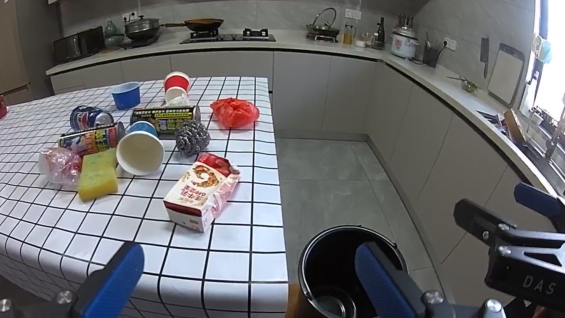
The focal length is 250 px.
Do you have the red-and-white paper carton in sight?
yes
How far does the camera sit from the grey steel-wool scourer? Roughly is fine. Tell me briefly.
I'd estimate 0.39 metres.
